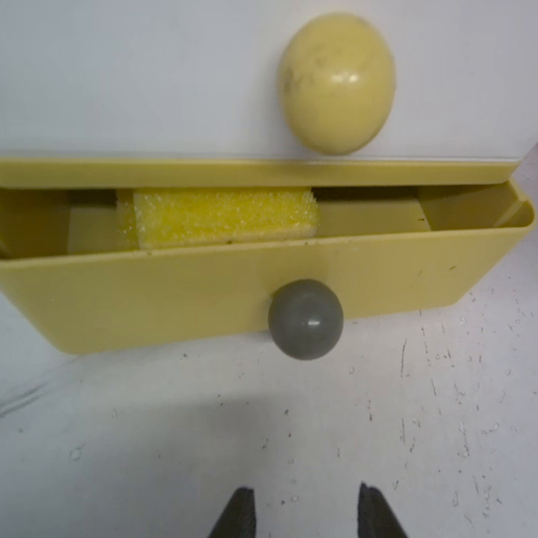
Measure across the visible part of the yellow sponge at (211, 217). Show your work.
Physical size ≈ 8.1 cm
Edge pixels: (118, 219), (318, 215)
Apparent size = √((318 − 118)² + (219 − 215)²) = 200 px
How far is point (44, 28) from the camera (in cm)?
7.7
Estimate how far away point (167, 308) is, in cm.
13.1
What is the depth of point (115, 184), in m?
0.112
